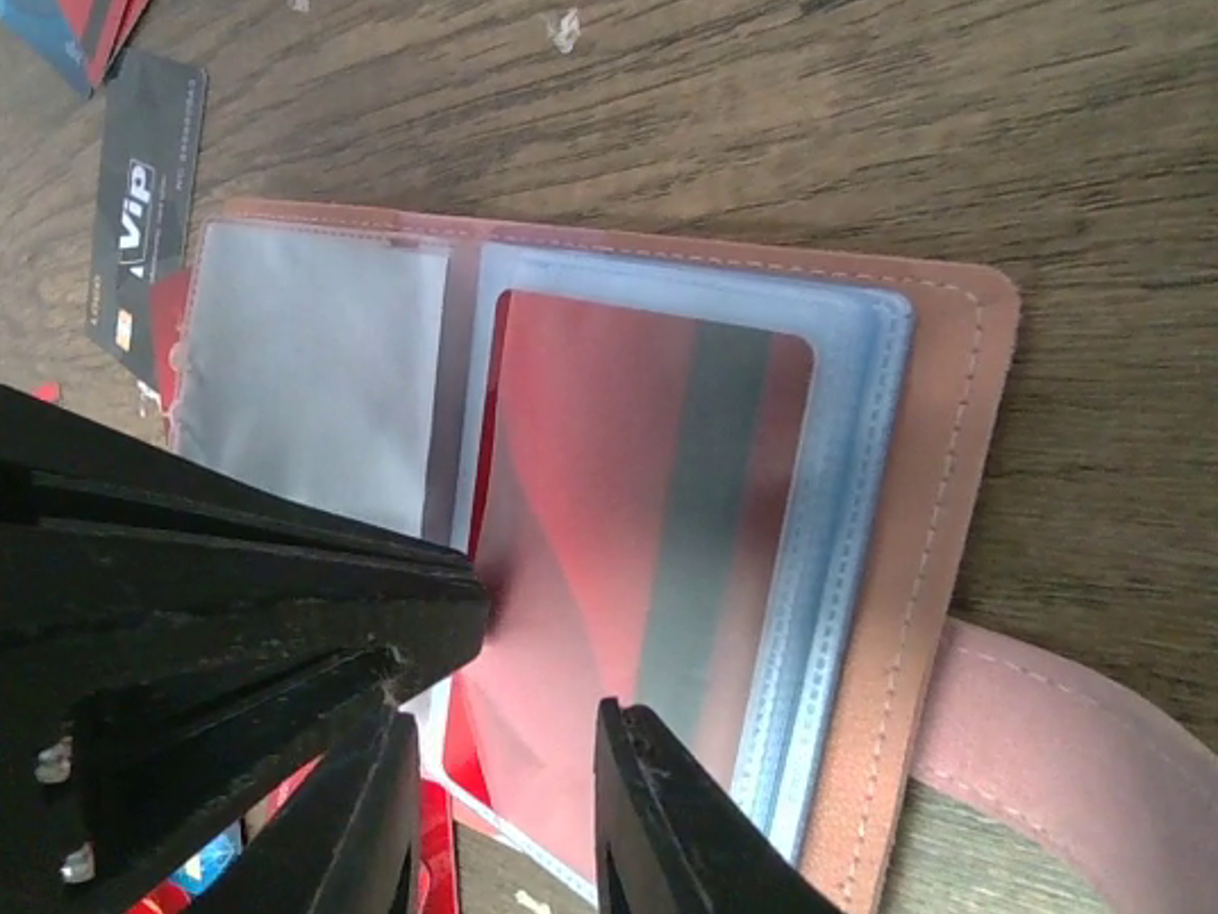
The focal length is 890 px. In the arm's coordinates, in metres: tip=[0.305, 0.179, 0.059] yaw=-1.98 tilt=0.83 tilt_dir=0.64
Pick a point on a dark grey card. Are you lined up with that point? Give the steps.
Dark grey card: pixel (155, 94)
Going straight down, the gripper lands at: (685, 677)
Gap right in the image ≈ -0.164 m
Gap up in the image ≈ 0.115 m
Image right, in the arm's axes = (cos(yaw), sin(yaw)) = (cos(-1.98), sin(-1.98)) = (-0.398, -0.917)
Image up, in the arm's axes = (-sin(yaw), cos(yaw)) = (0.917, -0.398)
Move = gap right * image right + gap up * image up = -0.164 * (-0.398, -0.917) + 0.115 * (0.917, -0.398) = (0.171, 0.105) m
Target = tip + move = (0.305, 0.179) + (0.171, 0.105) = (0.476, 0.284) m
Length of the move = sqrt(0.171^2 + 0.105^2) = 0.201 m
Lined up (within 0.02 m)? 0.201 >= 0.02, so no
